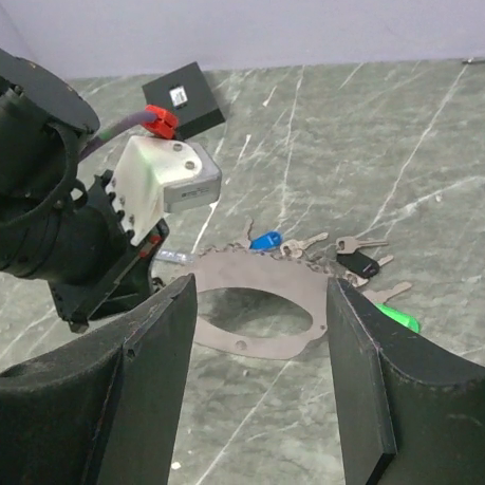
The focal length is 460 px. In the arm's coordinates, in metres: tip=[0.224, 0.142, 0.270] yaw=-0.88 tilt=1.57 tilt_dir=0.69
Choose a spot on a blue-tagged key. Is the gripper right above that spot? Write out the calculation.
Blue-tagged key: at (269, 239)
Spot straight below the gripper: (371, 471)
Error right in the picture ≈ -0.079 m
Error up in the picture ≈ 0.229 m
Picture right, in the arm's axes = (cos(yaw), sin(yaw)) = (cos(-0.88), sin(-0.88)) = (0.637, -0.771)
Picture up, in the arm's axes = (-sin(yaw), cos(yaw)) = (0.771, 0.637)
Move = error right × picture right + error up × picture up = -0.079 × (0.637, -0.771) + 0.229 × (0.771, 0.637) = (0.126, 0.207) m
New position = tip + move = (0.224, 0.142) + (0.126, 0.207) = (0.350, 0.349) m
Length of the move = √(0.126² + 0.207²) = 0.242 m
Lined up (within 0.02 m)? 0.242 ≥ 0.02, so no
